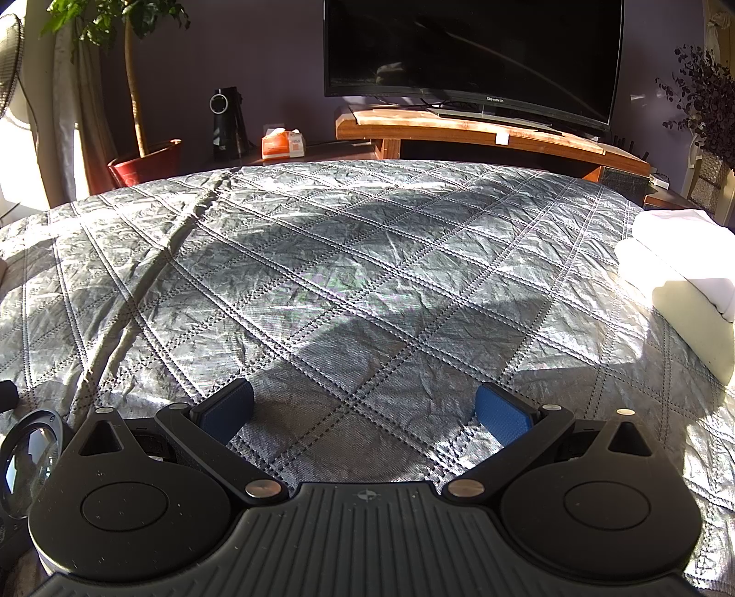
(1) Give me the range from the camera to the spot at pixel (212, 187). Answer in mm. A rough figure will do. Write numbers in words.
Solution: three hundred eighty-one millimetres
(2) Can you see whether the spot at pixel (188, 246) or the spot at pixel (556, 108) is farther from the camera?
Solution: the spot at pixel (556, 108)
(3) Does the spot at pixel (629, 400) or the spot at pixel (79, 340) sit farther from the camera?
Solution: the spot at pixel (79, 340)
(4) From where this photo was taken, how far away is the spot at pixel (175, 376), in mm? A rough figure will do. Write numbers in words.
Solution: one hundred sixty-one millimetres
(5) What's the camera depth reading for the spot at pixel (179, 92), in mm? A rough figure will do. Write numbers in words.
Solution: nine hundred sixty-one millimetres
(6) I'm wondering how far the spot at pixel (79, 340) is from the spot at pixel (188, 246). Answer in mm. A rough figure will do. Write numbers in words.
Solution: one hundred twenty-nine millimetres
